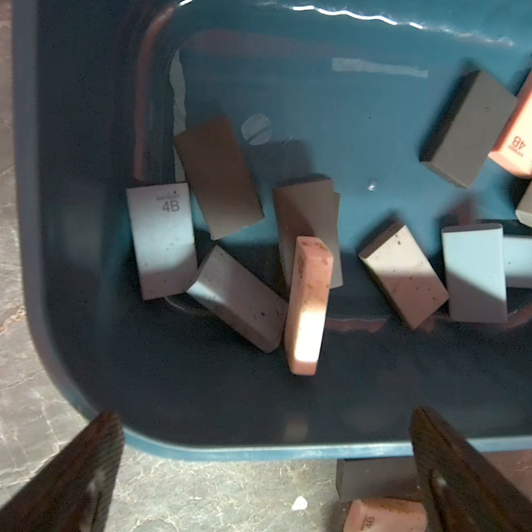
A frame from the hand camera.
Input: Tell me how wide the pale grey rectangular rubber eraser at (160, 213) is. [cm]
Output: approximately 2.4 centimetres
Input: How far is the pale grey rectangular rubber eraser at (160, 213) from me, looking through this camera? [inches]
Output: approximately 5.5 inches
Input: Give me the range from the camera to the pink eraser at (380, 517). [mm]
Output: approximately 191 millimetres
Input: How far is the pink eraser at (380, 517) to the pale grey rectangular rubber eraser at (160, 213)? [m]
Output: approximately 0.199 metres
